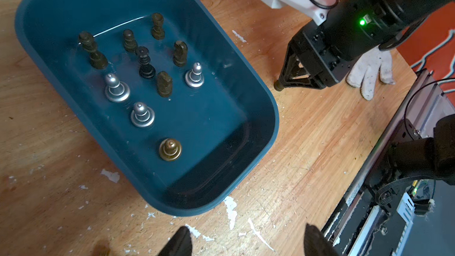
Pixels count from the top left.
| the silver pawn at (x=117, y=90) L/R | left |
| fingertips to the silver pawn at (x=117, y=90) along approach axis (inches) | 6 |
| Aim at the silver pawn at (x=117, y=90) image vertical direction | up |
